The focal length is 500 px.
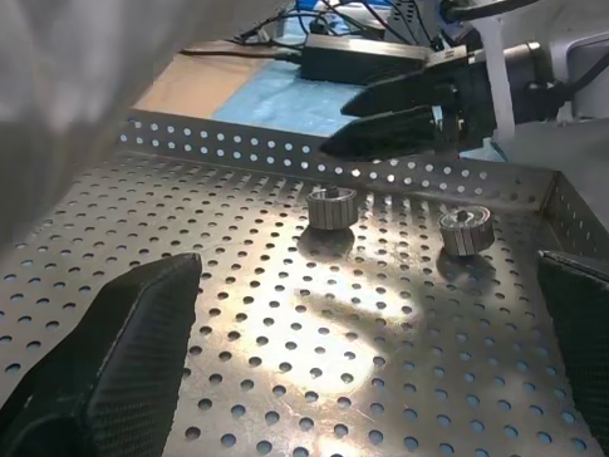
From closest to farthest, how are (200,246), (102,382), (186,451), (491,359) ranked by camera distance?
(102,382) < (186,451) < (491,359) < (200,246)

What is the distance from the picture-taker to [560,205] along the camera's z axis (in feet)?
1.24

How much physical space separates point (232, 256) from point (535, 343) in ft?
0.59

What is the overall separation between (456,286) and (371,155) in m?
0.11

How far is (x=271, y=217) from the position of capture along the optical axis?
0.36 meters

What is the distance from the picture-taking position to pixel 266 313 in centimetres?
27.0

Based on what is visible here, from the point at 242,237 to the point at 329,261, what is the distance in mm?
62

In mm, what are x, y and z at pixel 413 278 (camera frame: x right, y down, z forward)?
(68, 31, 305)

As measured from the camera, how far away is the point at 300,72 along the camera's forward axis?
2.405ft

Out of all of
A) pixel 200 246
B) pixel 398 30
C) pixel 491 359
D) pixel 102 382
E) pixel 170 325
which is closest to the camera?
pixel 102 382

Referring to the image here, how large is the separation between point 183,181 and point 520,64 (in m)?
0.26

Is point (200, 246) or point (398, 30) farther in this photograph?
point (398, 30)

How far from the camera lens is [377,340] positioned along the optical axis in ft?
0.84

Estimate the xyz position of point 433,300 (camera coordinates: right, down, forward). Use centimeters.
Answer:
(7.5, 4.2, 28.5)

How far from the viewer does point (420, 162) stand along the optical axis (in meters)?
0.41

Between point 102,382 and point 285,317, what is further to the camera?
point 285,317

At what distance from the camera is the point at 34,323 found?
0.25 m

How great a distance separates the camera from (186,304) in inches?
3.73

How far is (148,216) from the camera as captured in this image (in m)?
0.35

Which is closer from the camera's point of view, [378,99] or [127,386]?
[127,386]

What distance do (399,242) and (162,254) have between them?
15.8 cm

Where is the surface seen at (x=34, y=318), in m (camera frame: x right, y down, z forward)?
(-0.136, 0.045, 0.249)

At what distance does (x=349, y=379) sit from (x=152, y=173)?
0.25 meters
